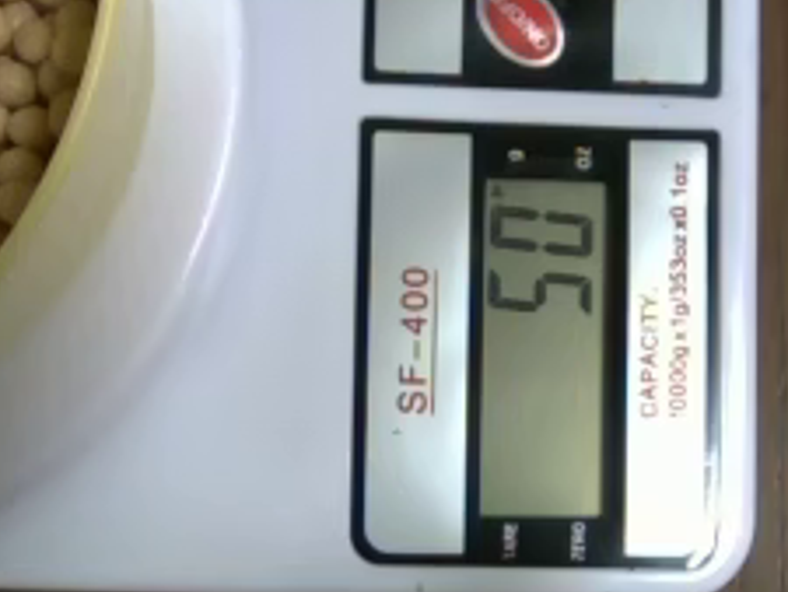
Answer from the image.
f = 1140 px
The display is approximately 2 cm in width.
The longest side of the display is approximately 5 cm.
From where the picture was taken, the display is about 18 cm away.
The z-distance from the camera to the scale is 17 cm.
